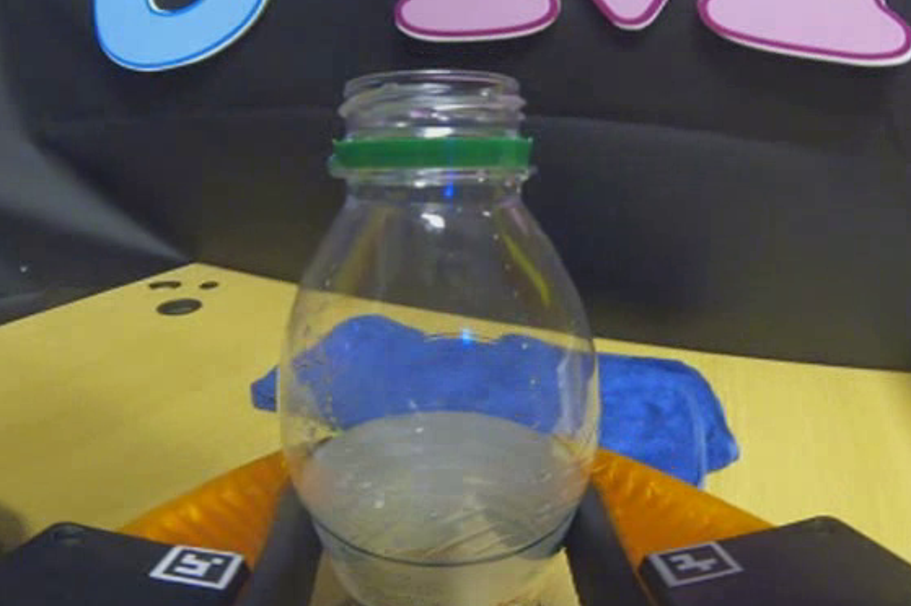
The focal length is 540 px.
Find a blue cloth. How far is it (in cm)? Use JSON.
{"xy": [382, 372], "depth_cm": 8.7}
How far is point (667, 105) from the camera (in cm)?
35.1
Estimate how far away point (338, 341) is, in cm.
8.9
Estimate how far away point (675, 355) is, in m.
0.45
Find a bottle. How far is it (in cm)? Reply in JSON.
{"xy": [440, 408], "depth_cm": 8.7}
